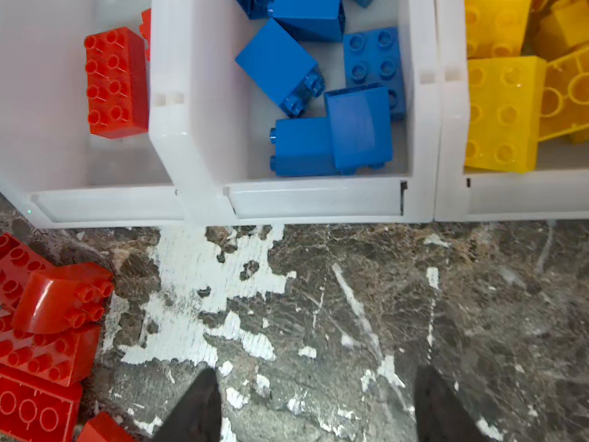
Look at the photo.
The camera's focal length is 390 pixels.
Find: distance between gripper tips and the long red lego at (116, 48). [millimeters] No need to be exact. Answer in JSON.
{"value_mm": 241}
